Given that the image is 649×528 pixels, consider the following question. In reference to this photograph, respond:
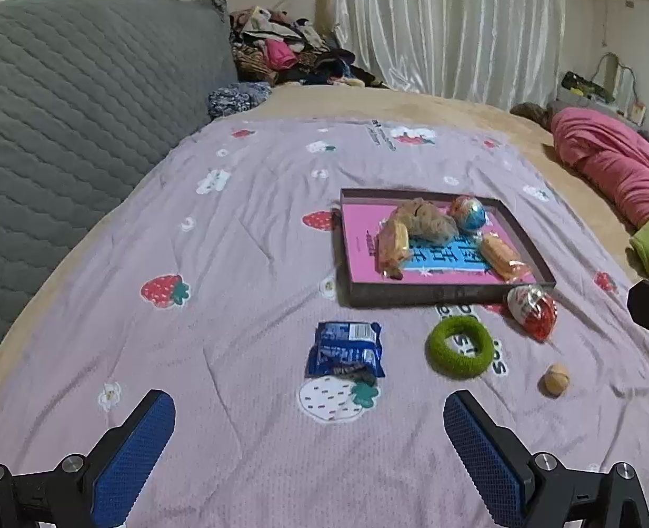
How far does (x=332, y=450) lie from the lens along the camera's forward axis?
0.805 ft

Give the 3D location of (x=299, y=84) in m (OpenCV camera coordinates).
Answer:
(-0.132, -1.018, 1.639)

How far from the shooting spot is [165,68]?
2.702 ft

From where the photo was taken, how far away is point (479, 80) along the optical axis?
2.303m

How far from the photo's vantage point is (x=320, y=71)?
1.726m

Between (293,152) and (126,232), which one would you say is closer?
(126,232)

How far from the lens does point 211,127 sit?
35.35 inches

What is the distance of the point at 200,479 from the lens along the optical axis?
21.5 cm

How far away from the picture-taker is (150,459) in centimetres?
7.8

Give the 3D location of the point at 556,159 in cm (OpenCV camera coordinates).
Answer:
(83.5, -40.0, 91.5)

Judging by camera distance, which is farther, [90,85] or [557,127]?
[557,127]

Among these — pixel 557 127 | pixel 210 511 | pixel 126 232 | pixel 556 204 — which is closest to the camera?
pixel 210 511

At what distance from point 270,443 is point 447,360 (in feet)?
0.627

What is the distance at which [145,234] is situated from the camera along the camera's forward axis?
1.556 feet

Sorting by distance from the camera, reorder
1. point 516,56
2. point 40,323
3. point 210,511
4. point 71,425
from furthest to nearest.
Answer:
1. point 516,56
2. point 40,323
3. point 71,425
4. point 210,511

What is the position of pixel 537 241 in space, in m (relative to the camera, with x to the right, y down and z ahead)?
(0.387, -0.052, 0.501)

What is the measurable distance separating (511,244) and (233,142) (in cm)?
68.0

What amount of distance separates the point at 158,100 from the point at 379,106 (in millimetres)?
820

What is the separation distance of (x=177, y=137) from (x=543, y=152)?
4.164 feet

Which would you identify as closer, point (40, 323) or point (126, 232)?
point (40, 323)

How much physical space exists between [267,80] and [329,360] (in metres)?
1.704

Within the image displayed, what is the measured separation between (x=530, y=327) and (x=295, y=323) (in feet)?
0.947

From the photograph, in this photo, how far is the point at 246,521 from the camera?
0.628 ft
